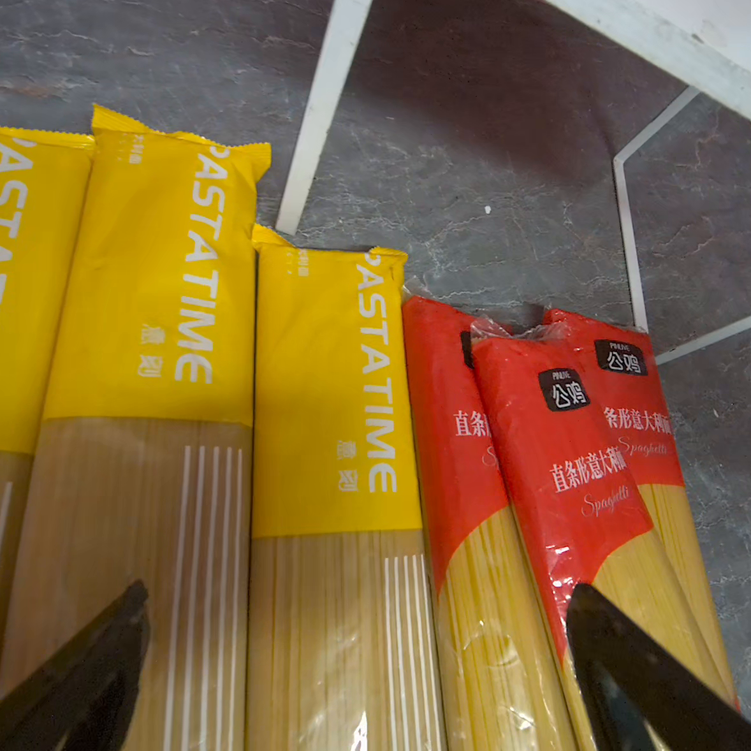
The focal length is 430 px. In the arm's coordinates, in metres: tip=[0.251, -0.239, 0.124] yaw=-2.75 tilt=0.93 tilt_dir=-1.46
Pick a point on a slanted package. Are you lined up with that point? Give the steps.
Slanted package: at (343, 672)
Where the gripper would land if lowered straight down: (281, 588)
Gap right in the picture ≈ 0.025 m
Gap up in the picture ≈ -0.029 m
Picture right, in the arm's axes = (cos(yaw), sin(yaw)) = (cos(-2.75), sin(-2.75)) = (-0.924, -0.382)
Picture up, in the arm's axes = (-sin(yaw), cos(yaw)) = (0.382, -0.924)
Move = gap right × picture right + gap up × picture up = 0.025 × (-0.924, -0.382) + (-0.029) × (0.382, -0.924) = (-0.034, 0.017) m
New position = tip + move = (0.251, -0.239) + (-0.034, 0.017) = (0.217, -0.222) m
Length of the move = √((-0.034)² + 0.017²) = 0.038 m
Lined up (within 0.02 m)? 0.038 ≥ 0.02, so no
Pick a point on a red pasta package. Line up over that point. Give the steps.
Red pasta package: at (581, 513)
Where the gripper would land if lowered straight down: (281, 588)
Gap right in the picture ≈ 0.135 m
Gap up in the picture ≈ 0.028 m
Picture right, in the arm's axes = (cos(yaw), sin(yaw)) = (cos(-2.75), sin(-2.75)) = (-0.924, -0.382)
Picture up, in the arm's axes = (-sin(yaw), cos(yaw)) = (0.382, -0.924)
Move = gap right × picture right + gap up × picture up = 0.135 × (-0.924, -0.382) + 0.028 × (0.382, -0.924) = (-0.114, -0.077) m
New position = tip + move = (0.251, -0.239) + (-0.114, -0.077) = (0.137, -0.316) m
Length of the move = √((-0.114)² + (-0.077)²) = 0.138 m
Lined up before the move (within 0.02 m)? 0.138 ≥ 0.02, so no
